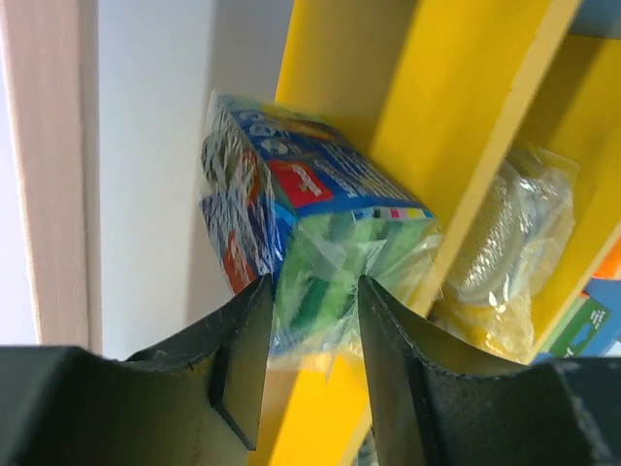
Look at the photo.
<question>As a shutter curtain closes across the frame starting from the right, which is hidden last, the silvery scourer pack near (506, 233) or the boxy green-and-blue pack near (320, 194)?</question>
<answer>the boxy green-and-blue pack</answer>
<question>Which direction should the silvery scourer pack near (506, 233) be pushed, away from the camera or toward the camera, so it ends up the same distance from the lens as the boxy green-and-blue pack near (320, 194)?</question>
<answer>toward the camera</answer>
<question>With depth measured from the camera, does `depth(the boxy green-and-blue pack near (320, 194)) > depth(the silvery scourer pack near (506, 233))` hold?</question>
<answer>no</answer>
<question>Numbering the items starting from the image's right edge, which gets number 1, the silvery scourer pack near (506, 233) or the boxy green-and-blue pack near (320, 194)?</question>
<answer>the silvery scourer pack</answer>
